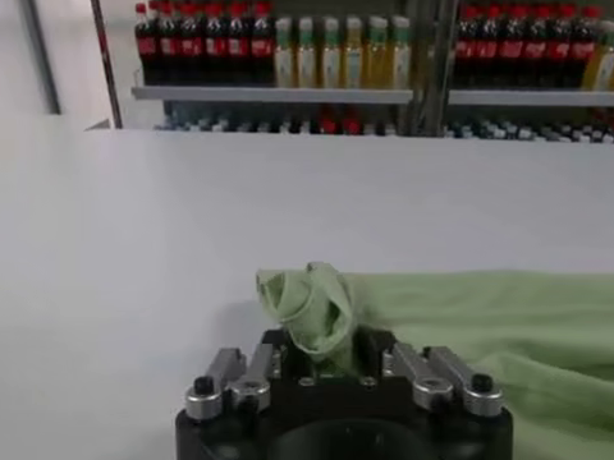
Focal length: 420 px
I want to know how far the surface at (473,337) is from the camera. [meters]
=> 0.256
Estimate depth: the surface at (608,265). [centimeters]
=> 31.3
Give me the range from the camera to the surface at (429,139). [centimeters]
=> 57.5
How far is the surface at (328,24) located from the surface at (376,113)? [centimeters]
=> 38.0
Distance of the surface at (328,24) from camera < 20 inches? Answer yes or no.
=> No.
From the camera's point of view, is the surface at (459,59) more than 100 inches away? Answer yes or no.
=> No.
